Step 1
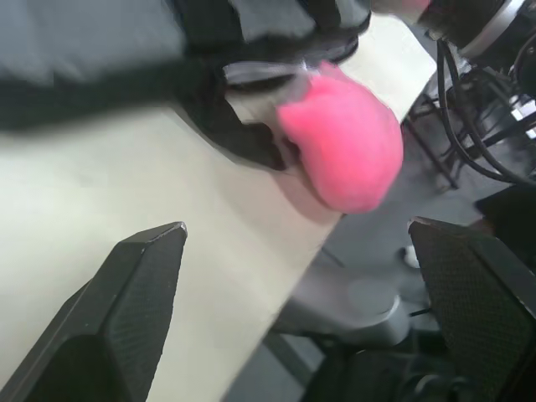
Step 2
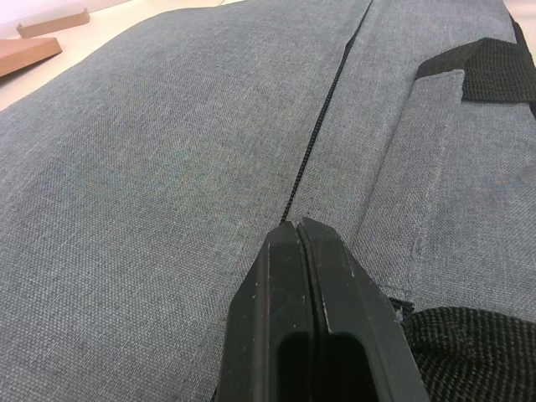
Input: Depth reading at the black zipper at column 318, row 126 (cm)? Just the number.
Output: 11.8
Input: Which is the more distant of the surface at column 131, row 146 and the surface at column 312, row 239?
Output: surface at column 131, row 146
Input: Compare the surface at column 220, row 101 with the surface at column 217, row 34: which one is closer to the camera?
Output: surface at column 220, row 101
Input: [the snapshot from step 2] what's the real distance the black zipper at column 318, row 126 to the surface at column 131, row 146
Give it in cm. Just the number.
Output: 6.6
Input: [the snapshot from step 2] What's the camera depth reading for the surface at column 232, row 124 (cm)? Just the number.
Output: 11.8
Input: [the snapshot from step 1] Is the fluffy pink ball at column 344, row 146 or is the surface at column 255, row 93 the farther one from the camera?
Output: surface at column 255, row 93
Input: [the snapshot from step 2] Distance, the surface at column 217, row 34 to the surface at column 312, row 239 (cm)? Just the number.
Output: 12.2
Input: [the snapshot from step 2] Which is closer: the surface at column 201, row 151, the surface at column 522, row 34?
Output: surface at column 201, row 151
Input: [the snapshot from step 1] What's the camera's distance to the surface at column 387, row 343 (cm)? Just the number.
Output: 40.9
